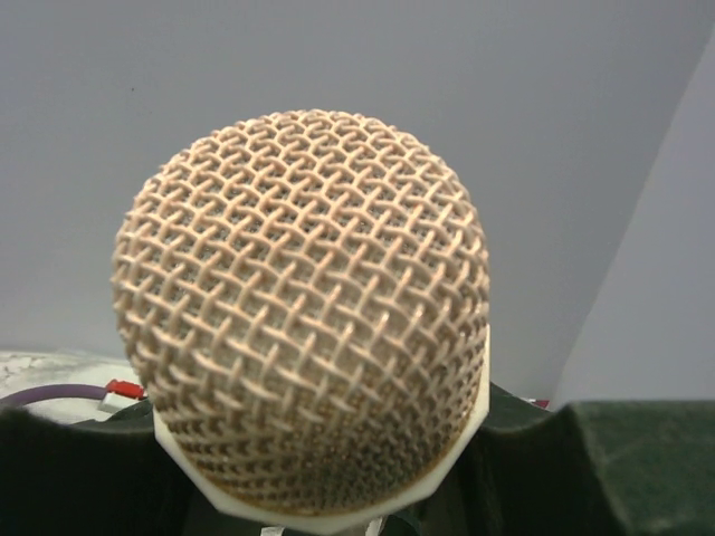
### distance from camera to point [199, 417], in centimeters? A rough figure will do. Number only.
6

### Please report how much more distance separates the camera from point [287, 77] than from point [430, 295]. Answer in centimeters. A rough figure will do. Number only.
43

### For point [120, 153] and point [153, 289], how much farther from the camera is the first, in centimeters? A rough figure will do. Number only.
51

### how far is it point [24, 146] to point [153, 289]
Answer in centimeters. A rough figure will do. Number only.
69

### Depth comparison between point [24, 146] and point [337, 310]: which is farther?
point [24, 146]

### Any idea how far point [430, 295] is from point [120, 153], in centimeters? A rough figure will do. Number only.
63

